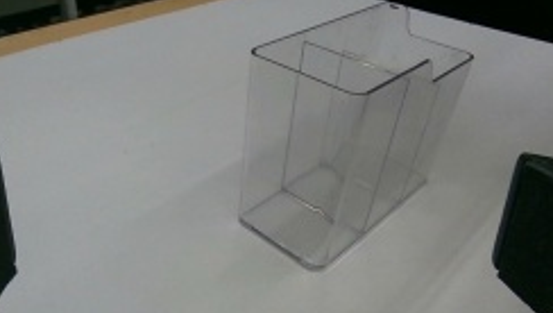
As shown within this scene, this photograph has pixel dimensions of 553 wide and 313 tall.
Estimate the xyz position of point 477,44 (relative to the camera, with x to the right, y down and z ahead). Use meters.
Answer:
(0.217, -0.121, 0.576)

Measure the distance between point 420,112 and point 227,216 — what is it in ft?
0.394

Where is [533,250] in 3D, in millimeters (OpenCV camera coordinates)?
(39, 15, 79)

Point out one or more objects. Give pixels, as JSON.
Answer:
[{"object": "clear plastic box", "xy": [350, 134]}]

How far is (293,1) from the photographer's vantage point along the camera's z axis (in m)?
0.662

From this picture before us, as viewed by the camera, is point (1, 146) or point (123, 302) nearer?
point (123, 302)

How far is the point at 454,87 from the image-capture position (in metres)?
0.285

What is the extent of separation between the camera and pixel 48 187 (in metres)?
0.294

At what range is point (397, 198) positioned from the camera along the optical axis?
0.304m

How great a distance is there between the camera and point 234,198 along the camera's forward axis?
0.305 metres

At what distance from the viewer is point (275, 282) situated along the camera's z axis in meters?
0.251

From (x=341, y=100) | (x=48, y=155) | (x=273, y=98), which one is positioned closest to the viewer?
(x=341, y=100)

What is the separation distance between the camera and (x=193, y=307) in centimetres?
23.0

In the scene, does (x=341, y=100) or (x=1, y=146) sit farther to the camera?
(x=1, y=146)

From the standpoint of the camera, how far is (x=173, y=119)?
1.243 ft

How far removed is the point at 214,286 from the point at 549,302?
0.186m

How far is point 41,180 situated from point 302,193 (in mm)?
171

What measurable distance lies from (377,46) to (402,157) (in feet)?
0.270
